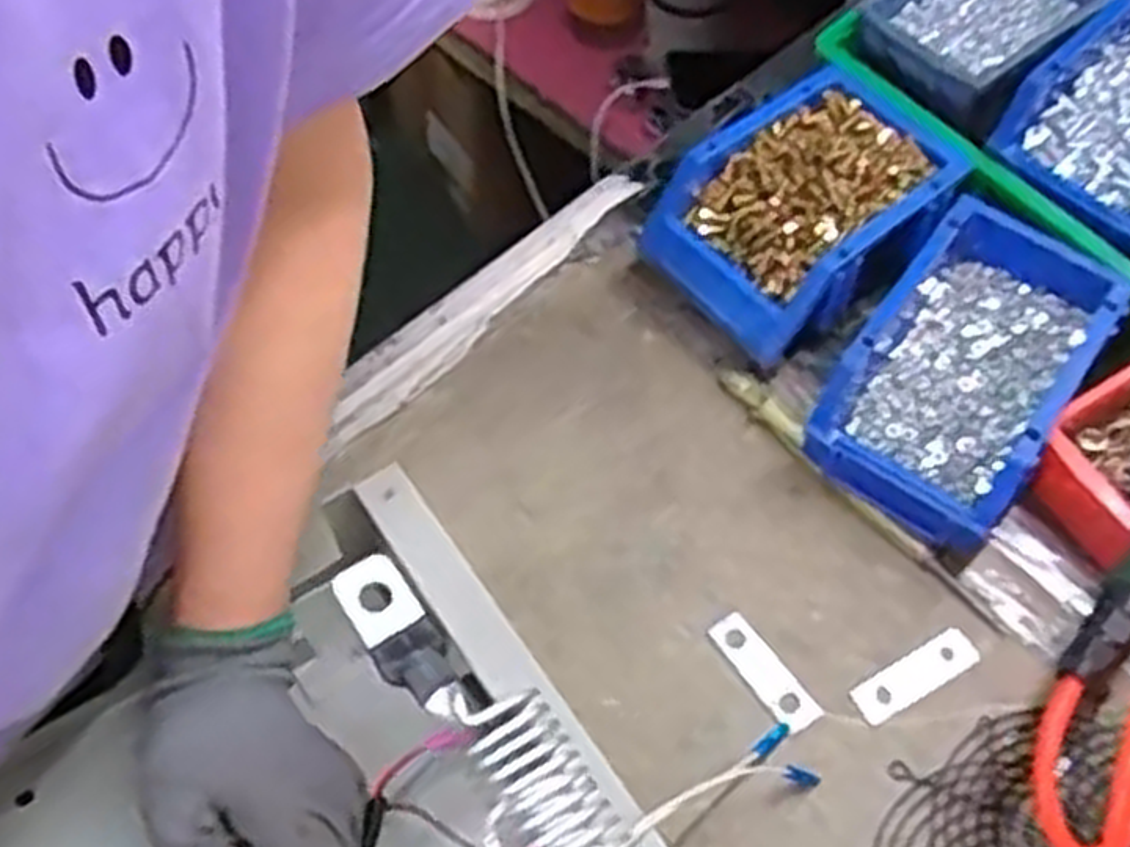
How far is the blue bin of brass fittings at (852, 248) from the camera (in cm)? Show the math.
Edges: (889, 95), (693, 304)
Real size ≈ 15.8 cm
Size in the image = √((889 − 693)² + (304 − 95)²) = 287 px
Focal length ≈ 1230 px
Depth = focal length × real size ÷ size in the image = 1230 × 15.8 ÷ 287 = 67.7 cm
